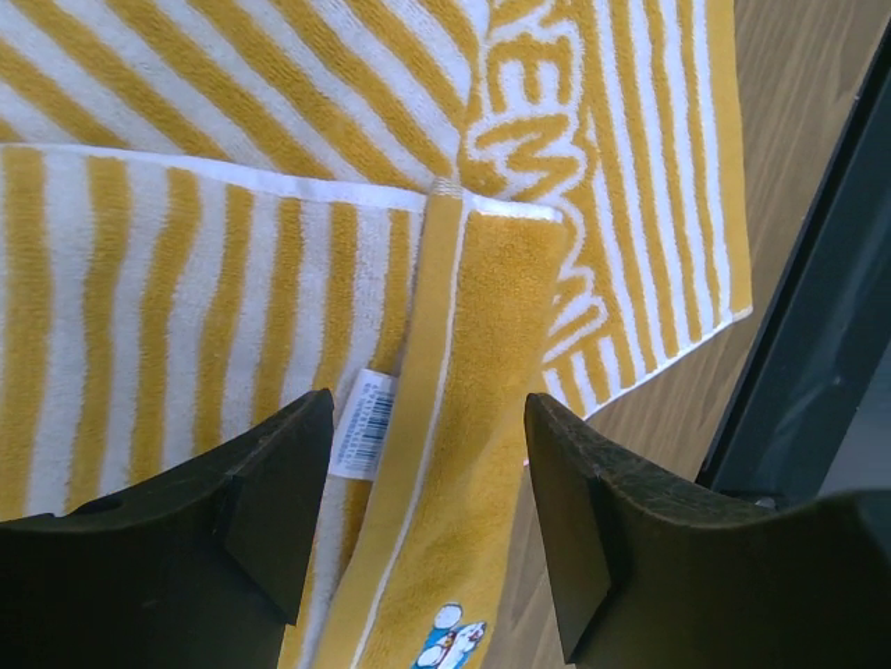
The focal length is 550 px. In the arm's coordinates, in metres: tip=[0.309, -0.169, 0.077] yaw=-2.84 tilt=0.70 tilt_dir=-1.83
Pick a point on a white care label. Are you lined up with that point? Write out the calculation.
White care label: at (359, 432)
Where the gripper would land if it went straight down: (405, 378)
Gap right in the image ≈ -0.015 m
Gap up in the image ≈ -0.016 m
Image right, in the arm's axes = (cos(yaw), sin(yaw)) = (cos(-2.84), sin(-2.84)) = (-0.955, -0.297)
Image up, in the arm's axes = (-sin(yaw), cos(yaw)) = (0.297, -0.955)
Move = gap right × image right + gap up × image up = -0.015 × (-0.955, -0.297) + (-0.016) × (0.297, -0.955) = (0.010, 0.020) m
Target = tip + move = (0.309, -0.169) + (0.010, 0.020) = (0.319, -0.149) m
Length of the move = √(0.010² + 0.020²) = 0.022 m
Lined up (within 0.02 m)? 0.022 ≥ 0.02, so no
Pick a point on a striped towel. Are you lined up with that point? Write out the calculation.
Striped towel: at (190, 286)
Where the gripper would land if it went straight down: (405, 378)
Gap right in the image ≈ -0.056 m
Gap up in the image ≈ 0.030 m
Image right, in the arm's axes = (cos(yaw), sin(yaw)) = (cos(-2.84), sin(-2.84)) = (-0.955, -0.297)
Image up, in the arm's axes = (-sin(yaw), cos(yaw)) = (0.297, -0.955)
Move = gap right × image right + gap up × image up = -0.056 × (-0.955, -0.297) + 0.030 × (0.297, -0.955) = (0.062, -0.012) m
Target = tip + move = (0.309, -0.169) + (0.062, -0.012) = (0.371, -0.181) m
Length of the move = √(0.062² + (-0.012)²) = 0.063 m
Lined up (within 0.02 m)? 0.063 ≥ 0.02, so no
